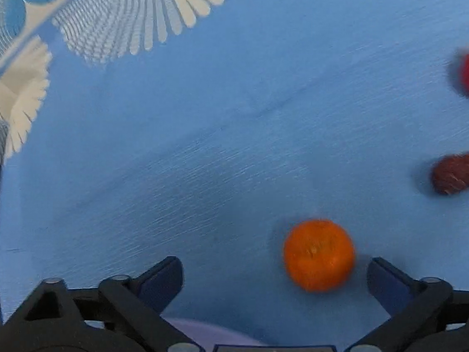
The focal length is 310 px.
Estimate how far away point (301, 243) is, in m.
0.151
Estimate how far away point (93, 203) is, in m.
0.215
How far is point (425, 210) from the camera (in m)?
0.154
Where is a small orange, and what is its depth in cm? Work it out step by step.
Position in the image: (319, 254)
Endpoints: (319, 219), (319, 292)
Span in the image = 292 − 219 = 73 px
True span ≈ 3.6 cm
Distance = focal length × true span / span in the image = 310 × 3.6 / 73 = 15.3 cm
